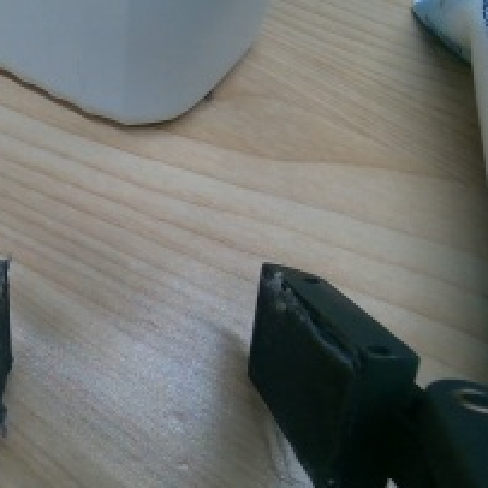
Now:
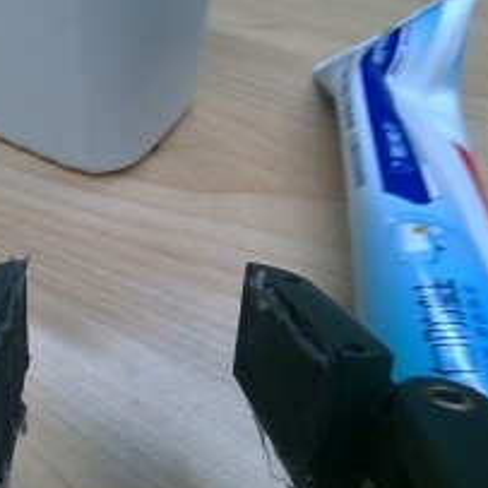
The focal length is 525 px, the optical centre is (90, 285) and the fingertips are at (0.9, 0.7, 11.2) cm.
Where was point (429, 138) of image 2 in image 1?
out of view
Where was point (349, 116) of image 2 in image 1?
out of view
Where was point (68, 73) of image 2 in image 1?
out of view
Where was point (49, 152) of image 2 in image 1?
[68, 93]
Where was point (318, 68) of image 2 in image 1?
[419, 0]
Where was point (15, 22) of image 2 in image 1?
out of view
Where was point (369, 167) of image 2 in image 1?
out of view
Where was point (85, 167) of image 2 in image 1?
[116, 116]
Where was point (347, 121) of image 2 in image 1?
out of view
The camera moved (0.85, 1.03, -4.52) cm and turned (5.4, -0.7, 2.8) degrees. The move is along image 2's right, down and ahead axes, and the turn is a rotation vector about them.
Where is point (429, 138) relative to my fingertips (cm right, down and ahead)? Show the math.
Same point in image 1: out of view, so can't triangulate
Depth ≈ 15.5 cm
Right of the camera = (x − centre x) × depth ÷ focal length = (429 − 90) × 15.5 ÷ 525 = 10.0 cm
Down from the camera = (y − centre y) × depth ÷ focal length = (138 − 285) × 15.5 ÷ 525 = -4.3 cm
From the fingertips = (right, down, depth) − fingertips = (10.0, -4.3, 15.5) − (0.9, 0.7, 11.2) = (9.1, -5.0, 4.3) cm
Between the fingers? no
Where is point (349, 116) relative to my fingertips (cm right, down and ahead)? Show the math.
Same point in image 1: out of view, so can't triangulate
Depth ≈ 16.1 cm
Right of the camera = (x − centre x) × depth ÷ focal length = (349 − 90) × 16.1 ÷ 525 = 7.9 cm
Down from the camera = (y − centre y) × depth ÷ focal length = (116 − 285) × 16.1 ÷ 525 = -5.2 cm
From the fingertips = (right, down, depth) − fingertips = (7.9, -5.2, 16.1) − (0.9, 0.7, 11.2) = (7.0, -5.9, 4.9) cm
Between the fingers? no
